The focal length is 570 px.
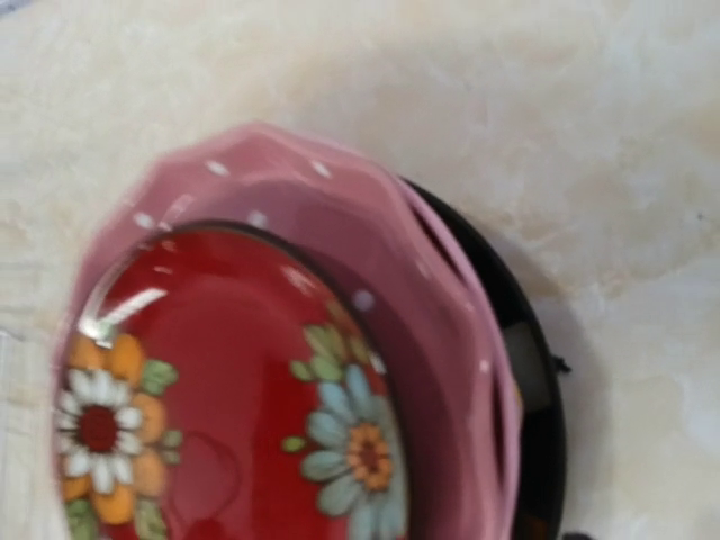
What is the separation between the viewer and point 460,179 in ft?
0.725

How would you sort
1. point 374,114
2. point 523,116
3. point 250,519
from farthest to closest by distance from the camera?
point 374,114
point 523,116
point 250,519

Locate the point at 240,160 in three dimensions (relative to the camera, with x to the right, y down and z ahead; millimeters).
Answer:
(-38, -37, 189)

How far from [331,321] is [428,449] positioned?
0.043 metres

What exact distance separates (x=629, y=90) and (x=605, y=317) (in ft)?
0.276

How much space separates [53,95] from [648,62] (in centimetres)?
39.8

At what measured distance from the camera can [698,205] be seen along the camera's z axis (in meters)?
0.176

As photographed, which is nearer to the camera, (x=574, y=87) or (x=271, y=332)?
(x=271, y=332)

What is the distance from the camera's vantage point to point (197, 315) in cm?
18.8

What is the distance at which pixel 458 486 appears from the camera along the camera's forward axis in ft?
0.425

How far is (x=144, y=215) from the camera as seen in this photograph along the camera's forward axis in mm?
215

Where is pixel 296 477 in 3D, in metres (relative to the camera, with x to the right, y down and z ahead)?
(-0.017, 0.061, 0.162)

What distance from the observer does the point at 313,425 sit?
160mm

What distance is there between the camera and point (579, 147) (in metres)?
0.200

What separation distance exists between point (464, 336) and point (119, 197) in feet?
0.851

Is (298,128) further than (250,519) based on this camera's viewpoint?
Yes

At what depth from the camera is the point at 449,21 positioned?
23.6cm

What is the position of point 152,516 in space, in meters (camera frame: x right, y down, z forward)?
(-0.074, 0.090, 0.194)

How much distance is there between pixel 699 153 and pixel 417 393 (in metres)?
0.131

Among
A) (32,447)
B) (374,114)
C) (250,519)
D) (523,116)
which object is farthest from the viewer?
(32,447)

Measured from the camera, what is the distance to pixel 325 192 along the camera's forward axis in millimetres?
168

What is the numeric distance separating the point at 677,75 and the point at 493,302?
10.9 cm
